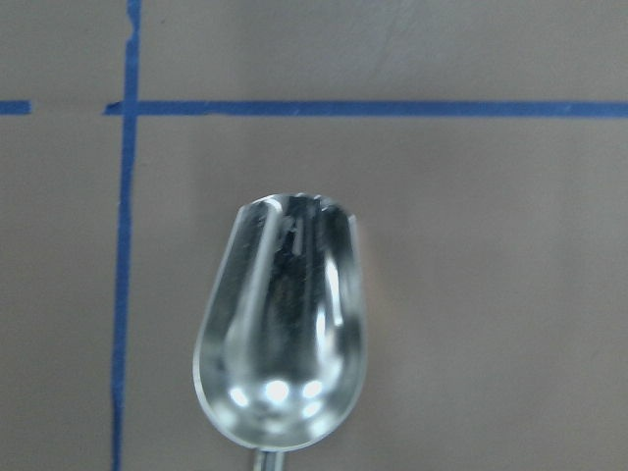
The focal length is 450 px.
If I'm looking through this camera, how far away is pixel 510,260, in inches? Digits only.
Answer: 11.4
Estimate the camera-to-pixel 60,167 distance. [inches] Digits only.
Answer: 12.3
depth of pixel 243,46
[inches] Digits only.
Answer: 11.8
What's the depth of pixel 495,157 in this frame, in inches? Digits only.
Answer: 11.4
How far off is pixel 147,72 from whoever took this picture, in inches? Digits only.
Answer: 12.0
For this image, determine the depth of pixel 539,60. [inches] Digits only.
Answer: 11.2
